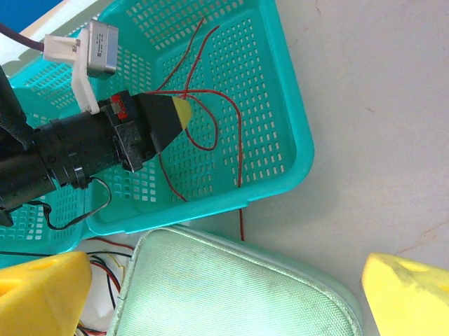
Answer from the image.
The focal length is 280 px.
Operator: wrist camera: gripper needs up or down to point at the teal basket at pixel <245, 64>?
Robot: up
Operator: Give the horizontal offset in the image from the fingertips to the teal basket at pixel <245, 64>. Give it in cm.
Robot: 2.8 cm right
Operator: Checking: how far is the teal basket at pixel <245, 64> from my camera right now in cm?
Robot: 39.7 cm
